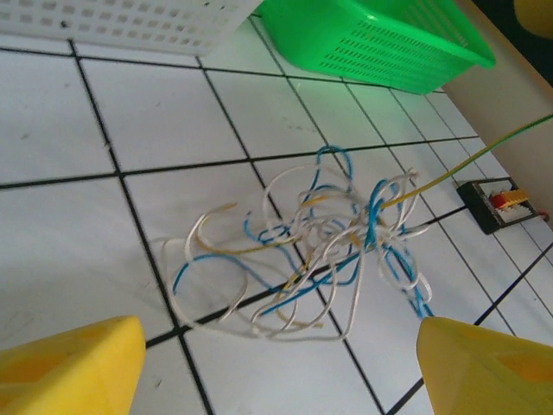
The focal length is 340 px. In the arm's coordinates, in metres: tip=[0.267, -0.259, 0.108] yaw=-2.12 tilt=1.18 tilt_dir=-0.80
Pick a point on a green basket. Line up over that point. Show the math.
Green basket: pixel (409, 45)
Going straight down, the gripper lands at: (173, 389)
Gap right in the image ≈ 0.178 m
Gap up in the image ≈ 0.348 m
Image right, in the arm's axes = (cos(yaw), sin(yaw)) = (cos(-2.12), sin(-2.12)) = (-0.522, -0.853)
Image up, in the arm's axes = (-sin(yaw), cos(yaw)) = (0.853, -0.522)
Move = gap right × image right + gap up × image up = 0.178 × (-0.522, -0.853) + 0.348 × (0.853, -0.522) = (0.204, -0.333) m
Target = tip + move = (0.267, -0.259) + (0.204, -0.333) = (0.471, -0.592) m
Length of the move = √(0.204² + (-0.333)²) = 0.391 m
Lined up before moving (within 0.02 m)? 0.391 ≥ 0.02, so no
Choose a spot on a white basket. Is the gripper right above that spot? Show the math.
White basket: pixel (181, 26)
Going straight down, the gripper lands at: (173, 389)
Gap right in the image ≈ -0.050 m, ignoring height (the point only appears right of the landing spot because of the viewpoint)
Gap up in the image ≈ 0.232 m
Image right, in the arm's axes = (cos(yaw), sin(yaw)) = (cos(-2.12), sin(-2.12)) = (-0.522, -0.853)
Image up, in the arm's axes = (-sin(yaw), cos(yaw)) = (0.853, -0.522)
Move = gap right × image right + gap up × image up = -0.050 × (-0.522, -0.853) + 0.232 × (0.853, -0.522) = (0.224, -0.078) m
Target = tip + move = (0.267, -0.259) + (0.224, -0.078) = (0.491, -0.337) m
Length of the move = √(0.224² + (-0.078)²) = 0.237 m
Lined up (within 0.02 m)? 0.237 ≥ 0.02, so no
